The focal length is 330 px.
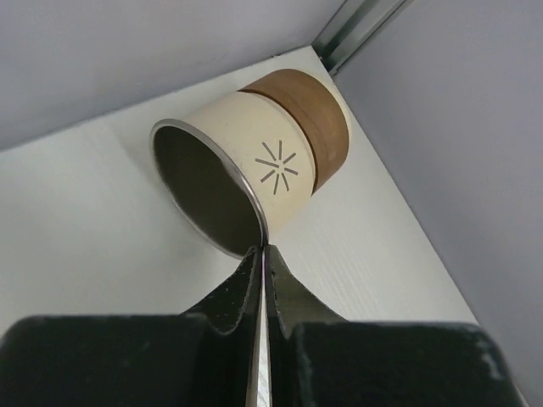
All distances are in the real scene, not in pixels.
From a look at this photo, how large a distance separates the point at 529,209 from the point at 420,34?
0.150 m

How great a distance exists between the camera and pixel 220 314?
75mm

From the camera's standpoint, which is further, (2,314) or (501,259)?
(501,259)

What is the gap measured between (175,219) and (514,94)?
0.227 metres

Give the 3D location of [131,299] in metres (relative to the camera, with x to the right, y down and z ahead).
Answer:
(-0.070, 0.047, 0.166)

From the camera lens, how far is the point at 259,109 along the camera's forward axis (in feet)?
0.465

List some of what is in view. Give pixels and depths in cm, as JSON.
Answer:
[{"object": "cream-and-brown cup", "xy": [284, 161], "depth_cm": 13.8}]

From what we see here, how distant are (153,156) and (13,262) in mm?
79

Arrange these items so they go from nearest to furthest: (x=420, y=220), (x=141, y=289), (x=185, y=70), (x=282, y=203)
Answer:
(x=282, y=203), (x=141, y=289), (x=185, y=70), (x=420, y=220)

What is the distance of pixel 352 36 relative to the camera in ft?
0.869

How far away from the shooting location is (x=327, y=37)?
0.905ft

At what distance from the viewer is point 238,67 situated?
0.238 metres

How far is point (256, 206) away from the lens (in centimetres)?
12.7

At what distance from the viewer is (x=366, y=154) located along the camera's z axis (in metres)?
0.256

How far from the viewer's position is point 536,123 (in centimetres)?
21.2

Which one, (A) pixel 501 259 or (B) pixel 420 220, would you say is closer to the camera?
(A) pixel 501 259

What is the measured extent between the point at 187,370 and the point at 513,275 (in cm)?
32.2

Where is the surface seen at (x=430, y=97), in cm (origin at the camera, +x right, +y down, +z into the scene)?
(12.3, -8.5, 25.6)
